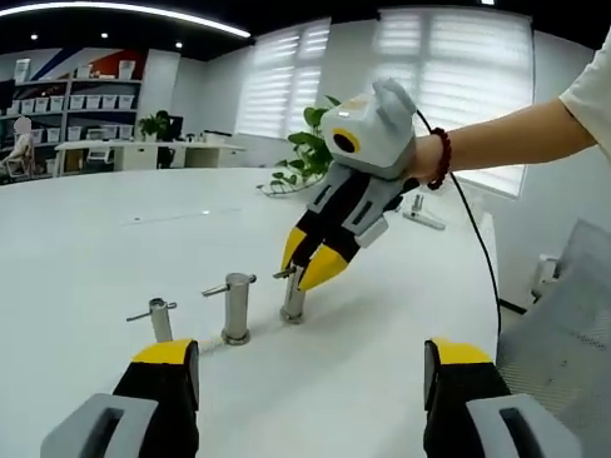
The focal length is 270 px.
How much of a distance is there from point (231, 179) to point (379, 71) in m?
2.337

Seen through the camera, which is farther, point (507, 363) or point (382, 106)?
point (507, 363)

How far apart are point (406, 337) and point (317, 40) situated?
3756mm

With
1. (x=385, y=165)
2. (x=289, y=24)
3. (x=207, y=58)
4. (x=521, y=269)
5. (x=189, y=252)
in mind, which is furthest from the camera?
(x=207, y=58)

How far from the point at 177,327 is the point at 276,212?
1.463ft

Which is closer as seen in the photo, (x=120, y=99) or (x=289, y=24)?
(x=289, y=24)

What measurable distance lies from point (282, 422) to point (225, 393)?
0.154 ft

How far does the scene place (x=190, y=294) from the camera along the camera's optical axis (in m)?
0.271

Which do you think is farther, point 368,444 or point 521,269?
point 521,269

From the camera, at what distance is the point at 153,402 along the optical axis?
5.7cm

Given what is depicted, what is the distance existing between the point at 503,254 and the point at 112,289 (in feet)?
8.215

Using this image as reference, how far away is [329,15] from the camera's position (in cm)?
268.6

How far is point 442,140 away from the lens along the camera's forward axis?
0.766 ft

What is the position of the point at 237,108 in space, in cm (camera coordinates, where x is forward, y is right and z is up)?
(413.6, -118.3, 208.8)

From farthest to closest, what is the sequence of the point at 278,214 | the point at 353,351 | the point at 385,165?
1. the point at 278,214
2. the point at 353,351
3. the point at 385,165

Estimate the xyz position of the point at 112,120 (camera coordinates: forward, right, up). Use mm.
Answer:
(3542, -3509, 1952)

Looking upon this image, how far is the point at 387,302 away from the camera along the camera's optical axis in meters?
0.327

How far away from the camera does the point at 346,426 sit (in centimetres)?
15.0

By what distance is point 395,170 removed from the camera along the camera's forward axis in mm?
214

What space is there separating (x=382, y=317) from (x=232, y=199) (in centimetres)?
52.0

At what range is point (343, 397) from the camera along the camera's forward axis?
17.7 cm

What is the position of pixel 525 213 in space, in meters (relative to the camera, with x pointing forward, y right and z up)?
(1.662, 1.855, 0.129)

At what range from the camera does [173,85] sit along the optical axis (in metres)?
4.274
